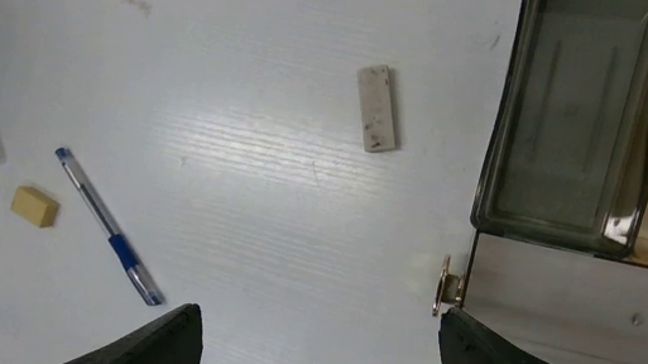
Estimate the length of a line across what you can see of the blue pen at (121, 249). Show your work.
Actual span ≈ 14.7 cm
Edges: (59, 149), (156, 305)
Span in the image = sqrt((156 - 59)^2 + (305 - 149)^2) = 184 px
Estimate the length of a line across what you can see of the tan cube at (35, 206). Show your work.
Actual span ≈ 3.6 cm
Edges: (15, 194), (54, 218)
Span in the image = sqrt((54 - 15)^2 + (218 - 194)^2) = 46 px
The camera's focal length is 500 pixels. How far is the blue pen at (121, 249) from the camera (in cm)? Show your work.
Distance = focal length * actual span / span in the image = 500 * 14.7 / 184 = 39.9 cm
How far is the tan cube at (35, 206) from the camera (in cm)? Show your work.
Distance = focal length * actual span / span in the image = 500 * 3.6 / 46 = 39.1 cm
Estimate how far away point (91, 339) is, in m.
0.41
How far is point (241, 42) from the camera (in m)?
0.35
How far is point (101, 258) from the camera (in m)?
0.40
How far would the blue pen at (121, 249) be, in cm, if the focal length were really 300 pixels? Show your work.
Distance = focal length * actual span / span in the image = 300 * 14.7 / 184 = 24.0 cm
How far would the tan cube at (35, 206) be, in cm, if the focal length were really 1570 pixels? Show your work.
Distance = focal length * actual span / span in the image = 1570 * 3.6 / 46 = 122.9 cm
